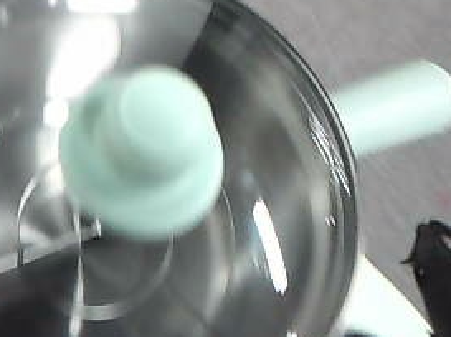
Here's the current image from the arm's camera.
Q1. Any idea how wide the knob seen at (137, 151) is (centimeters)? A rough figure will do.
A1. approximately 5cm

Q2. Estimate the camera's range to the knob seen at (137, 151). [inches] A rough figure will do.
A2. approximately 8in

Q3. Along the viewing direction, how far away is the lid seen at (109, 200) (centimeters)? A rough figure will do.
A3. approximately 21cm

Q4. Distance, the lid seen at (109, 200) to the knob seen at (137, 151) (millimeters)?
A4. approximately 20mm

